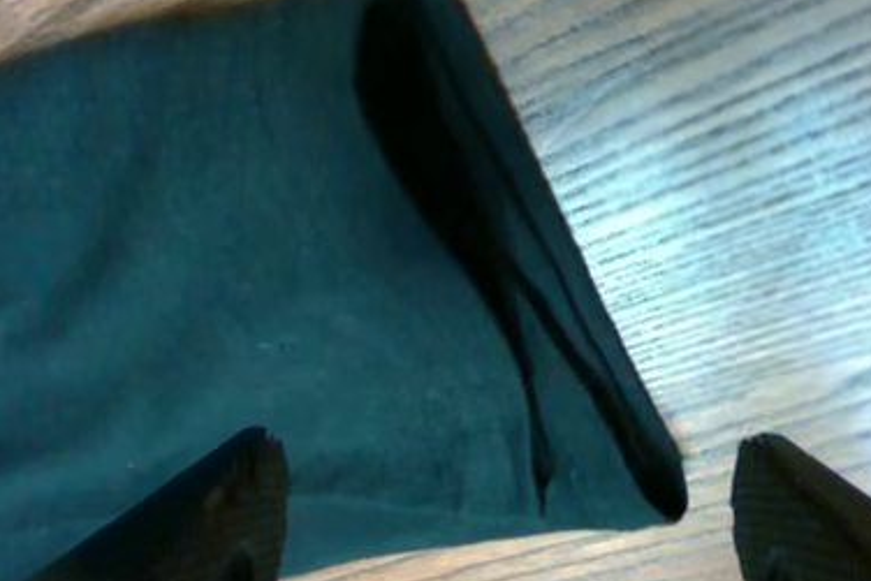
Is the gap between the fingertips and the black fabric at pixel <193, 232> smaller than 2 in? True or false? false
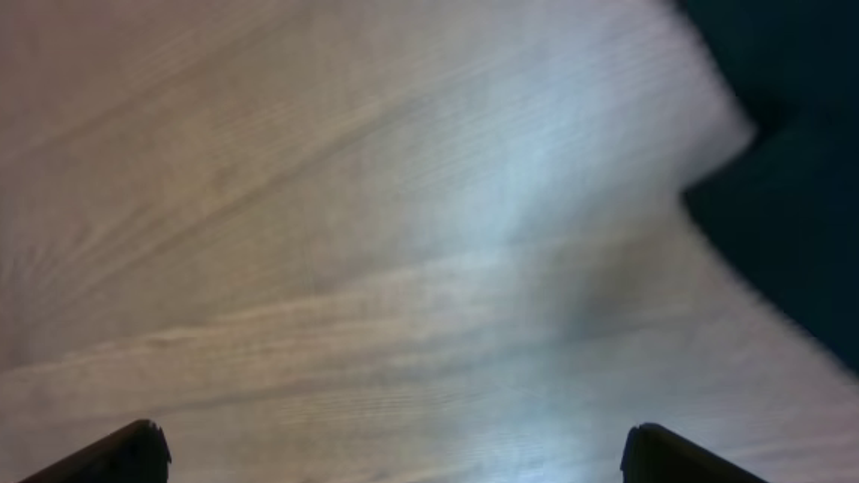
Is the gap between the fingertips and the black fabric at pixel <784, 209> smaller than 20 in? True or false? true
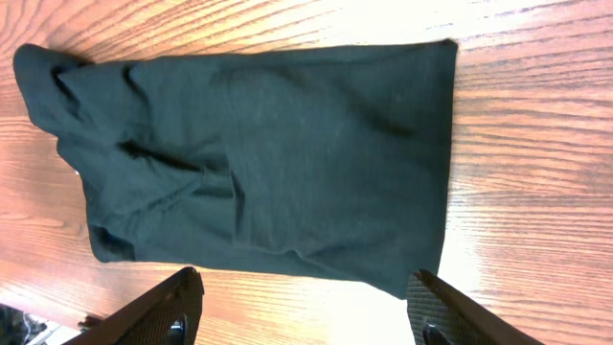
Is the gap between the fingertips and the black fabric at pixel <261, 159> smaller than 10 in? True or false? true
